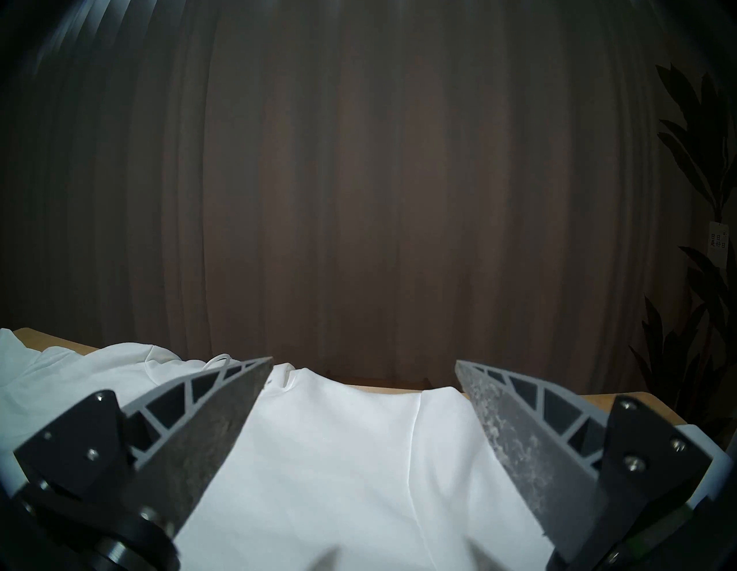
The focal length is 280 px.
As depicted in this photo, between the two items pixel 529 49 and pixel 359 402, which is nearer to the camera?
pixel 359 402

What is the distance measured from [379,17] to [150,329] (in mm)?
1407

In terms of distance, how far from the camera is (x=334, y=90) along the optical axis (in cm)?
84.3

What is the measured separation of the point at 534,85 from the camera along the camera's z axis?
74.8cm

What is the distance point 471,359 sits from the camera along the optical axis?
0.94 meters

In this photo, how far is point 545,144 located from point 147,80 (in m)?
1.42

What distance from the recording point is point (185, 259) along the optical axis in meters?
0.95

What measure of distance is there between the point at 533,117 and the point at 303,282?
907 mm

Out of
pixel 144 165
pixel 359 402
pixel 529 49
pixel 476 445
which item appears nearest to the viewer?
pixel 476 445

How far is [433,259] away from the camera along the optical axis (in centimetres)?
90.2

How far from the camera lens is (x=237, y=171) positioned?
908mm

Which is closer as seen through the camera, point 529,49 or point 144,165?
point 529,49

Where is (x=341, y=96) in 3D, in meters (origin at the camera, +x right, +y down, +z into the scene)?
(-0.071, -0.598, 0.844)

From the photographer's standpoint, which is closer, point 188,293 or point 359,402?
point 359,402

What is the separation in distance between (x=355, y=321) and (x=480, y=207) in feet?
1.81

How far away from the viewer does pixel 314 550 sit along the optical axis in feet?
0.49

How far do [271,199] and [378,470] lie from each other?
87.6 centimetres

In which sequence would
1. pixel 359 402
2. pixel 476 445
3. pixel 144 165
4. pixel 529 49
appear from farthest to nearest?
pixel 144 165 → pixel 529 49 → pixel 359 402 → pixel 476 445

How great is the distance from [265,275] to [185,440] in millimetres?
958

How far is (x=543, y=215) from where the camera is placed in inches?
32.21

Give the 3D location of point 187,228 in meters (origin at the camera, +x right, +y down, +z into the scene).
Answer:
(-0.619, -0.191, 0.931)

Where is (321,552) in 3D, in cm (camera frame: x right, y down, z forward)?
(-2.7, 16.9, 14.8)

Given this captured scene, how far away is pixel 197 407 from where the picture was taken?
6.8 cm
